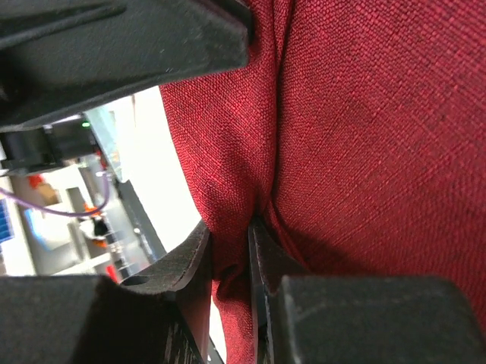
the cloth at pixel x=346, y=138 L/R - Right
